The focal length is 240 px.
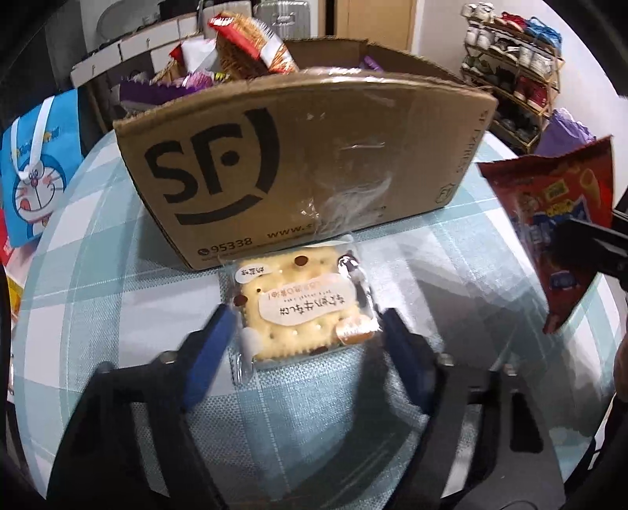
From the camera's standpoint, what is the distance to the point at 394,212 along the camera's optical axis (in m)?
0.176

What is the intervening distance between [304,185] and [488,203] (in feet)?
0.797

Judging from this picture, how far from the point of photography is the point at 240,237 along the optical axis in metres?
0.146

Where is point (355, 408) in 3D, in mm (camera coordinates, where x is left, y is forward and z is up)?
(-28, 116, -94)

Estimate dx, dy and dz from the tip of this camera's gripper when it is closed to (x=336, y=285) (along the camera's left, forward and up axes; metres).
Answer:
(-0.017, 0.010, 0.013)

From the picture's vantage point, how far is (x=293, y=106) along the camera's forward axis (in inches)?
3.28

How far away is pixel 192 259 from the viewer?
0.491 feet

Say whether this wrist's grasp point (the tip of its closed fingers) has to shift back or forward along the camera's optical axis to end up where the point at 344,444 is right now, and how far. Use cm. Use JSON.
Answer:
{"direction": "back", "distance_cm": 2.8}

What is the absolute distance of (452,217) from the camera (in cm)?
20.7

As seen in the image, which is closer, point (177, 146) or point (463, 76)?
point (177, 146)

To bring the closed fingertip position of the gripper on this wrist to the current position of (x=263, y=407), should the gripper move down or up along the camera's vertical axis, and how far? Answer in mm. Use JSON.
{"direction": "down", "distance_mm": 58}

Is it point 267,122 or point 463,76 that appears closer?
point 267,122

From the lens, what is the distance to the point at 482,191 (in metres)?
0.240

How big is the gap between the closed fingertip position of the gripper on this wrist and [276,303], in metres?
0.018

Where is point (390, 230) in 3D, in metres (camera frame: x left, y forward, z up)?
(-0.070, 0.196, 0.015)

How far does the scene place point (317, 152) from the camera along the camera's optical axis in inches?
4.23

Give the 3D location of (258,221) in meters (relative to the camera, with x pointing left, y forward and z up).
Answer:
(0.028, 0.138, 0.015)

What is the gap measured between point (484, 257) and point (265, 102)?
8.54 inches

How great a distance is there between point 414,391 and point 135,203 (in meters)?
0.301

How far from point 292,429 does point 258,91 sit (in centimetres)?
16.3

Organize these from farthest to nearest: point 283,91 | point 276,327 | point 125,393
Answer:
point 276,327 > point 283,91 > point 125,393

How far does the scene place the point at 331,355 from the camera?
13.8cm

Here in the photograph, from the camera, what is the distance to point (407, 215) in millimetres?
188

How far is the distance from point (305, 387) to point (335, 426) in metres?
0.030

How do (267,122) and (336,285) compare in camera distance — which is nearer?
(267,122)

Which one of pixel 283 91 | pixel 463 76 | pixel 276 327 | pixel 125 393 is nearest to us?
pixel 125 393

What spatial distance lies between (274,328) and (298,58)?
27.6 cm
